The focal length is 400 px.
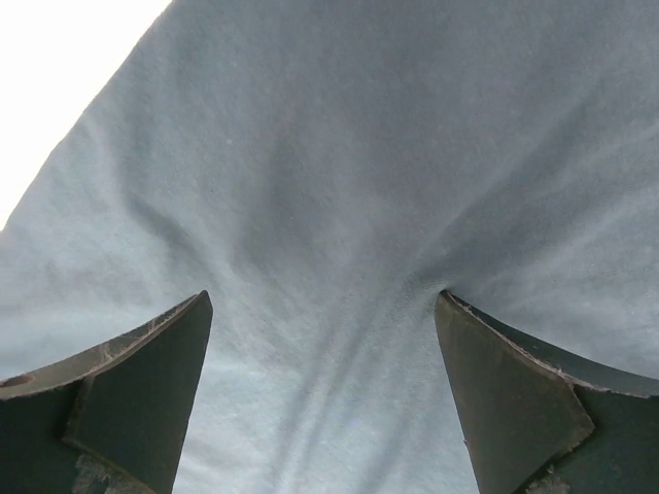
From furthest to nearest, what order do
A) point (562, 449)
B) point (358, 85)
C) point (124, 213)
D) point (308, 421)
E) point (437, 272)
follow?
1. point (308, 421)
2. point (124, 213)
3. point (437, 272)
4. point (358, 85)
5. point (562, 449)

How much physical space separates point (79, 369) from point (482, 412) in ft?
0.320

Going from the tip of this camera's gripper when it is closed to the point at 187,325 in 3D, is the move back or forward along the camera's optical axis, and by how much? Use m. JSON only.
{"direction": "back", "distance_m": 0.024}

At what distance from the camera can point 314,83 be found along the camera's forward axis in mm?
126

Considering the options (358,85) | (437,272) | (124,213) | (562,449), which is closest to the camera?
(562,449)

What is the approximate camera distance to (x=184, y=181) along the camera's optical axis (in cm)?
15.5

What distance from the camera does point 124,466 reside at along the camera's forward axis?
0.086 meters

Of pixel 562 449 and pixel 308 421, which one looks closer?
pixel 562 449

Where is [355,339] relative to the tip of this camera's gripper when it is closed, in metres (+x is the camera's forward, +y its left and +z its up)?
(0.022, -0.014, -0.018)

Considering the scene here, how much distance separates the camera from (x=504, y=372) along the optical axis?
0.094 metres

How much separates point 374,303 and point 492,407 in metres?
0.066

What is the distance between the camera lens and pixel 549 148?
0.118m

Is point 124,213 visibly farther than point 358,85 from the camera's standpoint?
Yes

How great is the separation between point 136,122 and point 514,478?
16.0 centimetres

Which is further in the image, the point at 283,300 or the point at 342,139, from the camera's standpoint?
the point at 283,300

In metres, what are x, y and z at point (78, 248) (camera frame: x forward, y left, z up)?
(0.187, 0.117, 0.000)

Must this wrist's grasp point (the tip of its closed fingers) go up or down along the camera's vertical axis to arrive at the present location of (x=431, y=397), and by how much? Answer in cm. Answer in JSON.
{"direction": "down", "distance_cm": 4.5}

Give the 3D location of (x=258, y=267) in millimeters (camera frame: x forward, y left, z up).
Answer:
(165, 28, -8)

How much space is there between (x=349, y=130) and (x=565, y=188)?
0.069m

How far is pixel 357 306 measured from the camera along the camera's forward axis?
0.532 ft

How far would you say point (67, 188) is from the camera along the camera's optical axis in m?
0.171

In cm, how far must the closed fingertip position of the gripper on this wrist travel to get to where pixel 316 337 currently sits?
3.3

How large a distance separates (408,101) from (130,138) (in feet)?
0.341

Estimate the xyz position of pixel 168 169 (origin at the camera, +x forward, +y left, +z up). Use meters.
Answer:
(0.154, 0.061, 0.030)

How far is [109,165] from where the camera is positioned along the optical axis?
0.525 feet

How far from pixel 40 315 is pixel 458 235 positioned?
0.223 metres

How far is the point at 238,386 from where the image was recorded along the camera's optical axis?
8.09 inches
